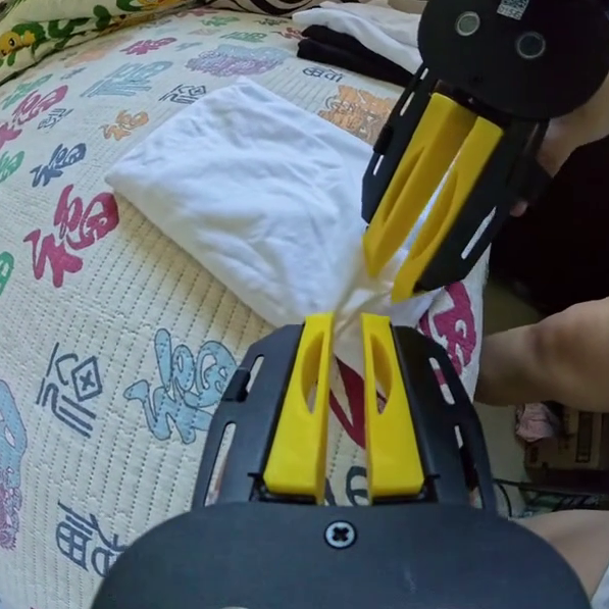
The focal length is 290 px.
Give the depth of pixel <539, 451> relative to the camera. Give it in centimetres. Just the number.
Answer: 56
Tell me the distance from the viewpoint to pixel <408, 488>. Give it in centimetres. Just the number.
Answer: 6
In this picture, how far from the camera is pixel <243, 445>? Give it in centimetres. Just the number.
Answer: 7
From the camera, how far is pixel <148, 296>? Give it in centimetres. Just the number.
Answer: 21
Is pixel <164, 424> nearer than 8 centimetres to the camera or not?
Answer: no
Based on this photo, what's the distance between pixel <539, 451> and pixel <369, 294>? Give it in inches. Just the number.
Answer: 33
